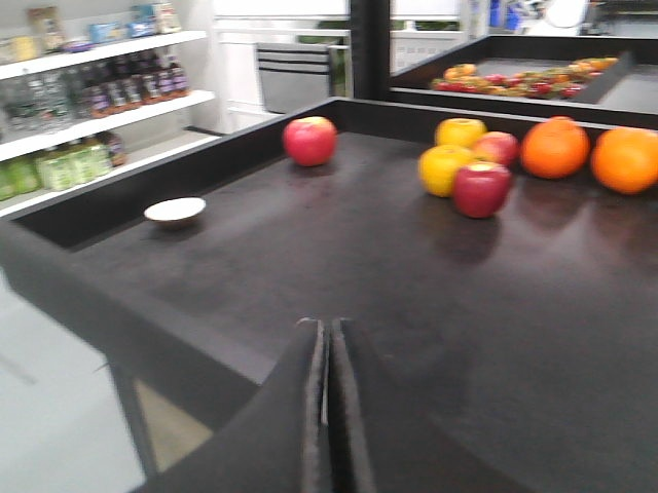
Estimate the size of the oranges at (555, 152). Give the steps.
Real span ~ 9.6 cm
Edge pixels: (555, 117), (555, 178)
Span in pixels = 178 - 117 = 61 px
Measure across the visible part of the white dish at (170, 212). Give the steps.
Real span ~ 8.5 cm
Edge pixels: (144, 212), (200, 212)
Span in pixels = 200 - 144 = 56 px
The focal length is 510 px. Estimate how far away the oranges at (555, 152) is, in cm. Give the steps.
Distance = focal length * real span / span in pixels = 510 * 9.6 / 61 = 80.3 cm
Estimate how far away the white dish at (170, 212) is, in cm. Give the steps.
Distance = focal length * real span / span in pixels = 510 * 8.5 / 56 = 77.4 cm
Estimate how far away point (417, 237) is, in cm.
68.3
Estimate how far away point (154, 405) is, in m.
0.743
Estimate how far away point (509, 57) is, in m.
1.709
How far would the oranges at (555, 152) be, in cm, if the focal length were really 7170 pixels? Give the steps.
Distance = focal length * real span / span in pixels = 7170 * 9.6 / 61 = 1128.4 cm
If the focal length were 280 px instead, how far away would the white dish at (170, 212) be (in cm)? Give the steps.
Distance = focal length * real span / span in pixels = 280 * 8.5 / 56 = 42.5 cm
